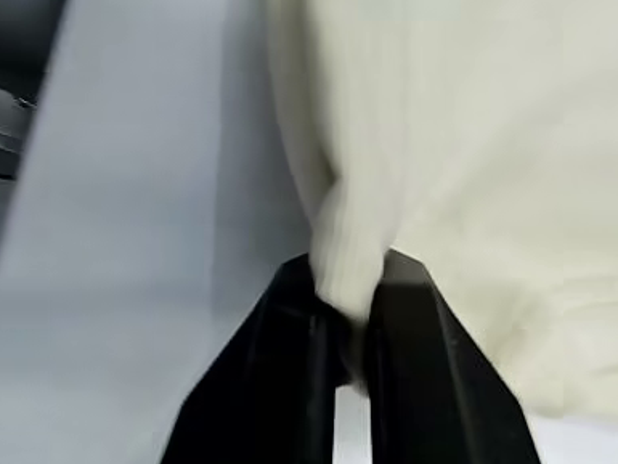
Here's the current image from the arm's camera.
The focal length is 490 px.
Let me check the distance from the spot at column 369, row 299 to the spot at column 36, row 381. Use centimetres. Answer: 6.7 cm
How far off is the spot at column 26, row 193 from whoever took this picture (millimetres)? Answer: 103 mm
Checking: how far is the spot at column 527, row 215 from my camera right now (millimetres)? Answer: 114 mm
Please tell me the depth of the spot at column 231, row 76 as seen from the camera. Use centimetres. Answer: 11.0 cm
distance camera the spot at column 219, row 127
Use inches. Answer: 4.3 in
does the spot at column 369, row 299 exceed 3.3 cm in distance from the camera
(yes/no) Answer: yes
